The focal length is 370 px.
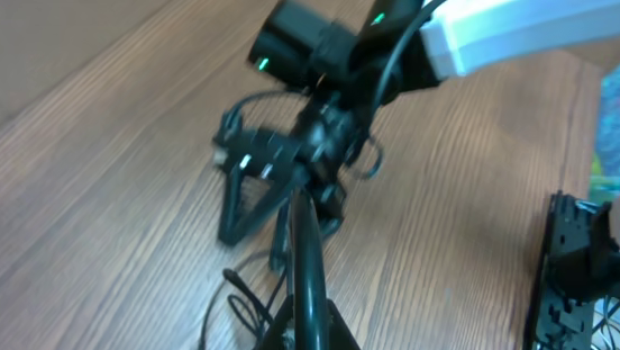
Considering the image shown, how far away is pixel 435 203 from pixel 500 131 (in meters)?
0.215

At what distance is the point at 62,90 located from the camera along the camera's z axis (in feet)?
1.778

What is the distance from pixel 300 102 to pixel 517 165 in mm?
378

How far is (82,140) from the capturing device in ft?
1.658

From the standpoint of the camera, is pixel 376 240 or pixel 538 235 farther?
pixel 538 235

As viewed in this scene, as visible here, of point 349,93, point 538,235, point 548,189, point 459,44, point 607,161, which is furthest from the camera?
point 607,161

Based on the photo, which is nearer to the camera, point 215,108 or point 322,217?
point 322,217

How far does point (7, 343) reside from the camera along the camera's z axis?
1.227ft

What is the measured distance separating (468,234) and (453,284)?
83mm

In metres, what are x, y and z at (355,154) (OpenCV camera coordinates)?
(0.043, -0.019, 0.345)

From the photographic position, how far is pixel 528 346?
444 mm

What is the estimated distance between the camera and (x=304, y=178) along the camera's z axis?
0.278 meters

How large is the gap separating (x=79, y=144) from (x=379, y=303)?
454mm

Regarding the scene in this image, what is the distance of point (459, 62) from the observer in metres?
0.266

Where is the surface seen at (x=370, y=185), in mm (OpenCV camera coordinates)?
(89, 15, 543)

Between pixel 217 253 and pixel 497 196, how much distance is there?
1.414ft

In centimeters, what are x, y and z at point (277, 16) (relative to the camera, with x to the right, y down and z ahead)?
(-2.8, -13.7, 31.9)

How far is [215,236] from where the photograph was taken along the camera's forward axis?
466mm

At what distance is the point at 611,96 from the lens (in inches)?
33.06

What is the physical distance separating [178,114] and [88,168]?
14.3cm

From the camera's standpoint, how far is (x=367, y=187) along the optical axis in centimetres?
54.0

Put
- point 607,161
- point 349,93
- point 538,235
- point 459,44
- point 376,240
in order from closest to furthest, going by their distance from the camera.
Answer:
point 459,44 → point 349,93 → point 376,240 → point 538,235 → point 607,161

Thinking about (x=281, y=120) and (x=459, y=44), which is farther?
(x=281, y=120)
